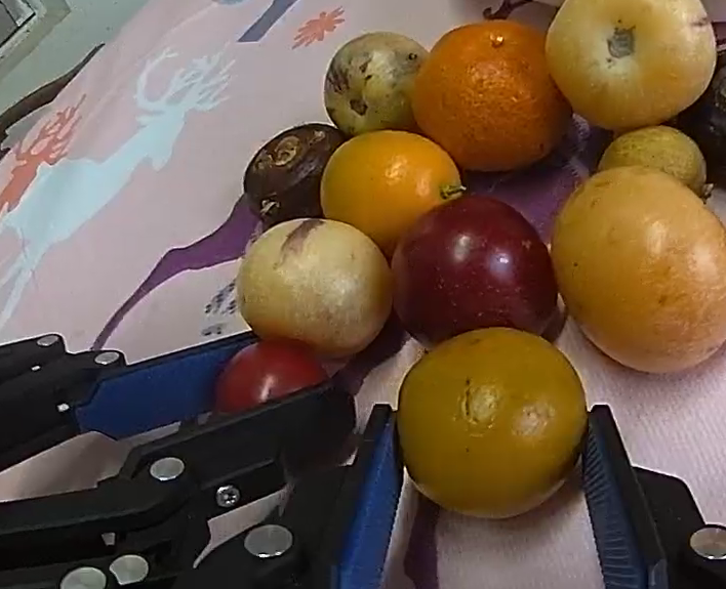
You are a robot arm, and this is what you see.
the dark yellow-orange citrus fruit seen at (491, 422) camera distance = 4.1 inches
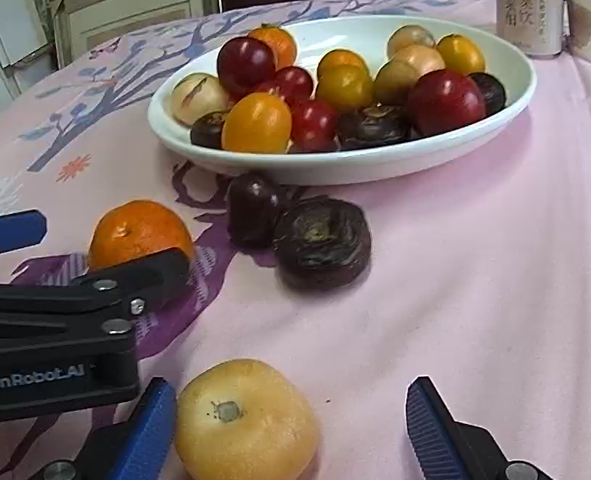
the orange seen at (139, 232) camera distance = 6.9 inches
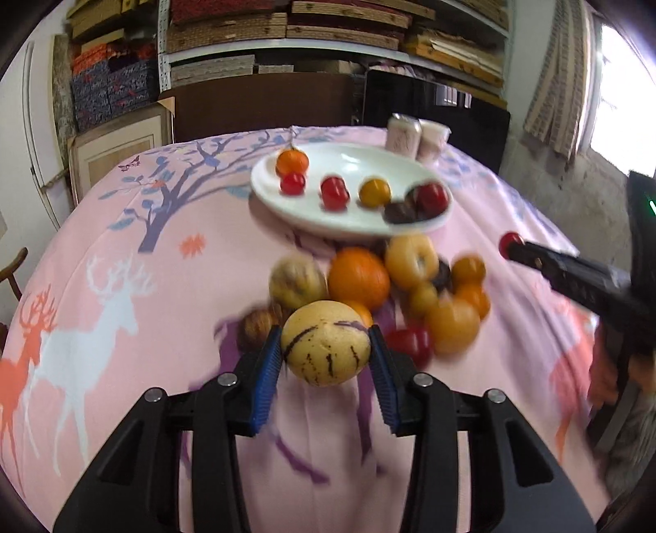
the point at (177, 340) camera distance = 6.4 inches
